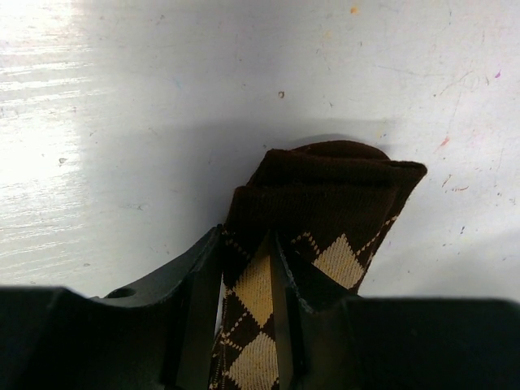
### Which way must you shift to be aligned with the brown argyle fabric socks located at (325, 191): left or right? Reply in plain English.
Compared with the jaws, the brown argyle fabric socks located at (325, 191) are off to the right.

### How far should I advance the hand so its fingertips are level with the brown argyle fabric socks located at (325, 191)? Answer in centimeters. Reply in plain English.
The forward offset of the brown argyle fabric socks located at (325, 191) from the gripper's fingertips along the tool axis is 0.9 centimetres.

